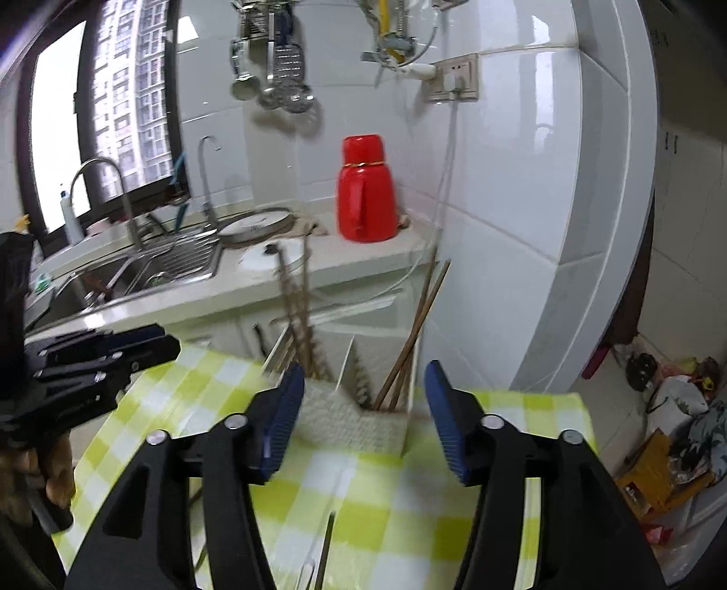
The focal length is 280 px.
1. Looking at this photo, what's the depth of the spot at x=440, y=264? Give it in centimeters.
about 61.7 cm
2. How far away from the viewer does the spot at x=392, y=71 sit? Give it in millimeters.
about 543 mm
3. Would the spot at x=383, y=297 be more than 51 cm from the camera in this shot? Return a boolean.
true
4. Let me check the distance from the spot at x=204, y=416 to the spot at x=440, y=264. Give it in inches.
about 22.0 in
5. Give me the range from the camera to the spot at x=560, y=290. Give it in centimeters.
about 35.2 cm
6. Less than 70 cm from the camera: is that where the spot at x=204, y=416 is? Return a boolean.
true
